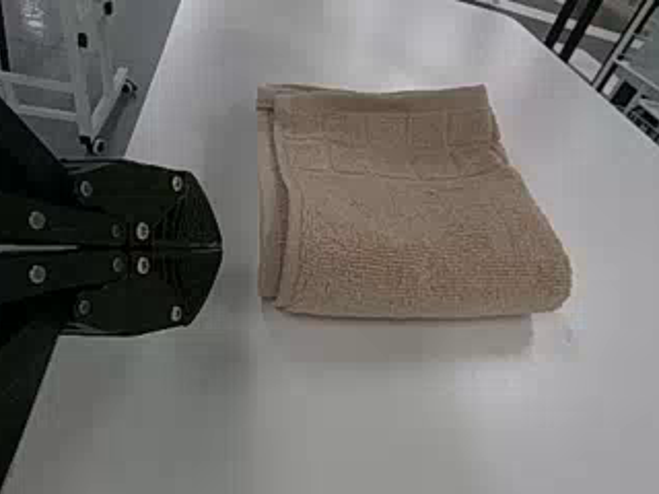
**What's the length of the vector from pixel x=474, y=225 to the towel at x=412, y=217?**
4 cm

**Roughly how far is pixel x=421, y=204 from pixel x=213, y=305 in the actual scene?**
14 cm

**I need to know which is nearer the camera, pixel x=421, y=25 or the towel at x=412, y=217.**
the towel at x=412, y=217

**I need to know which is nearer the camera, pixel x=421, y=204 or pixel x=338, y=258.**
pixel x=338, y=258

